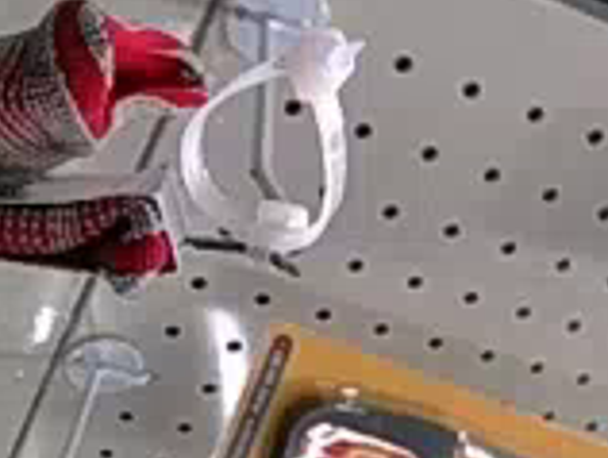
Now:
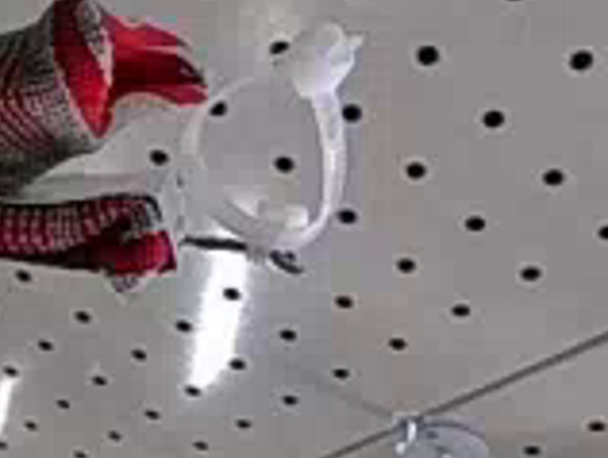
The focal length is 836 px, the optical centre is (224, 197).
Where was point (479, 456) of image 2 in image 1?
[132, 357]
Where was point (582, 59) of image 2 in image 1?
out of view
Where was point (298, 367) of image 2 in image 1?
out of view
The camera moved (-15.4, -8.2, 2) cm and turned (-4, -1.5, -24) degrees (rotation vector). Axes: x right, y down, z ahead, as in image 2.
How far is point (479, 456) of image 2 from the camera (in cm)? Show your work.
Match in image 1: (132, 357)
Lens distortion: small
Corrected for the turn = (132, 357) rotated by (4, 1.5, 24) degrees = (110, 253)
Parallax in x = 110 - 479 = -369 px
Pixels from centre = 110 - 224 = -114 px
Depth = (focal length * move right - pixels from centre * move ahead) / parallax = (836 * (-15.4) - (-114) * 2) / (-369) = (-12874.4 - (-228)) / (-369) = -12646.4 / (-369) = 34.3 cm
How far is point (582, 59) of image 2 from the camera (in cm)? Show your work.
Match in image 1: out of view, so can't triangulate
Estimated depth ~ 22.8 cm
